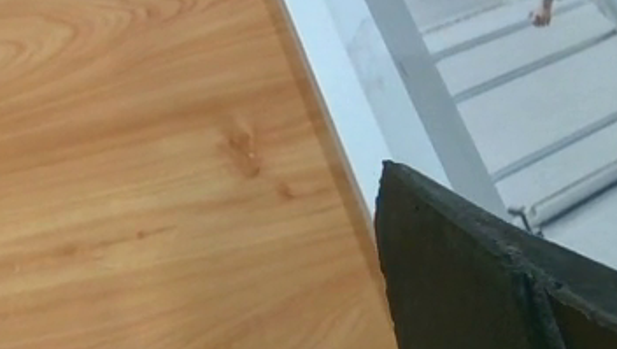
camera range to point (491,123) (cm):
40.0
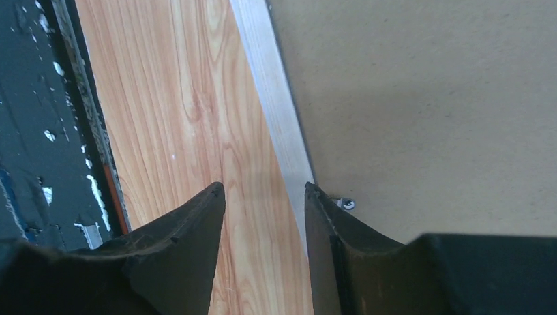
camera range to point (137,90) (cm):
16.6
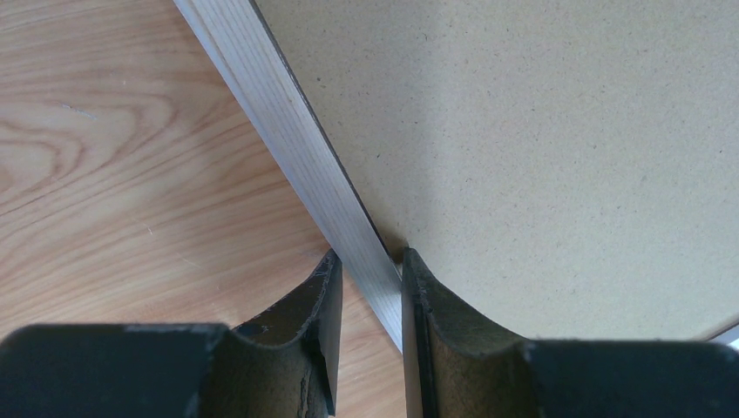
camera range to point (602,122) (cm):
14.9
